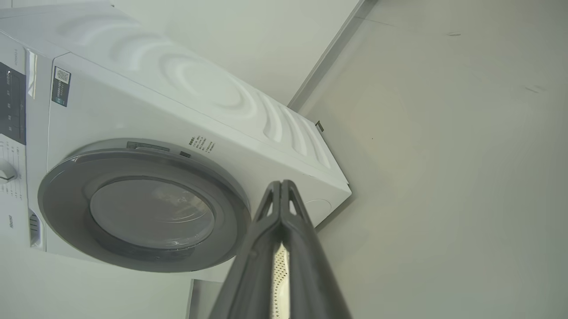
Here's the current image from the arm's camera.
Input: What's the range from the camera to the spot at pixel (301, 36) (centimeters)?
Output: 94.8 centimeters
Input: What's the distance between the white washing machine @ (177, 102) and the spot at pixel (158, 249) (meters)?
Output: 0.470 meters
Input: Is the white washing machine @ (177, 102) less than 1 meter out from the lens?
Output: yes
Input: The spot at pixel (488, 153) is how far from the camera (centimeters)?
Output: 40.3 centimeters
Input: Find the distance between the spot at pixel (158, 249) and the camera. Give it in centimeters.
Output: 64.7 centimeters
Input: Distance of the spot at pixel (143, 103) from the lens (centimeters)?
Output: 37.9 centimeters
